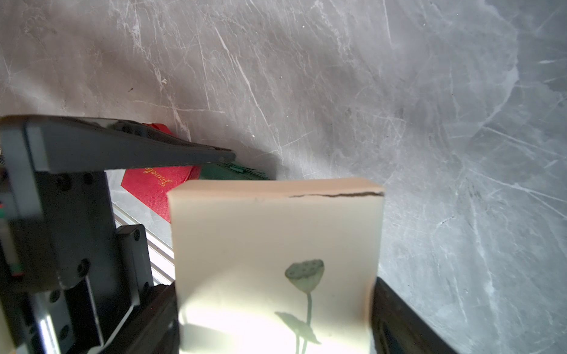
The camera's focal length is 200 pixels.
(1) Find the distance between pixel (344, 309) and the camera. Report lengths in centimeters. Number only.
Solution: 8.8
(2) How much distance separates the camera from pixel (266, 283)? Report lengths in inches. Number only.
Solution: 3.3
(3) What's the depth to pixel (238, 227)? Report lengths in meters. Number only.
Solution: 0.080
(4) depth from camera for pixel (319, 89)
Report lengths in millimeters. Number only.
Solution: 223
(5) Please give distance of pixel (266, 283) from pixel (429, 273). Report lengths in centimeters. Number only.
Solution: 23.5
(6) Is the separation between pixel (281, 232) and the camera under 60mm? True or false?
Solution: false
